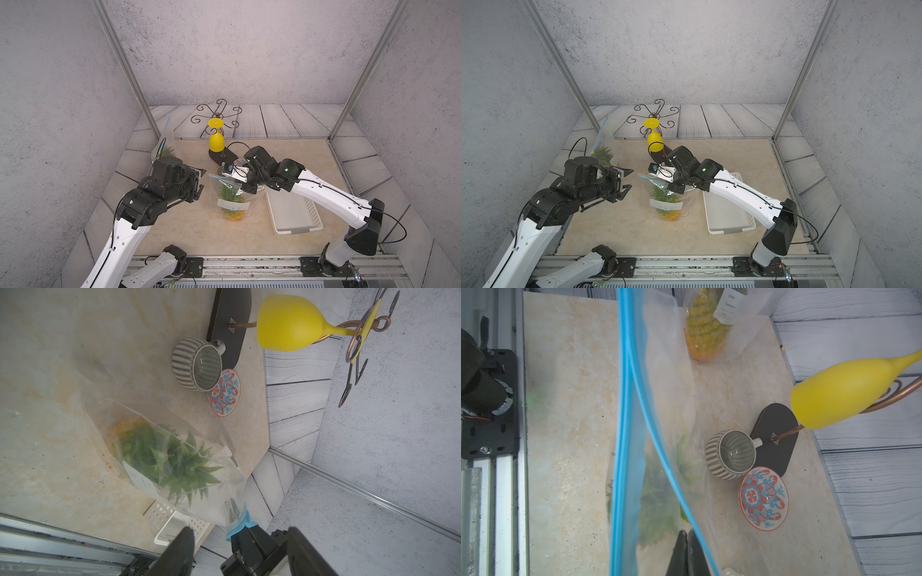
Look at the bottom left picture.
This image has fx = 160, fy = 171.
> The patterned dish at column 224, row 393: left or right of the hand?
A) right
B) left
B) left
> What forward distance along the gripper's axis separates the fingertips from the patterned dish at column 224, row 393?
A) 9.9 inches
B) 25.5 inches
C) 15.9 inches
C) 15.9 inches
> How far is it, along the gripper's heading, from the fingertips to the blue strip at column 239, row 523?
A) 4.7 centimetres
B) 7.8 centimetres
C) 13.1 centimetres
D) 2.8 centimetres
B) 7.8 centimetres
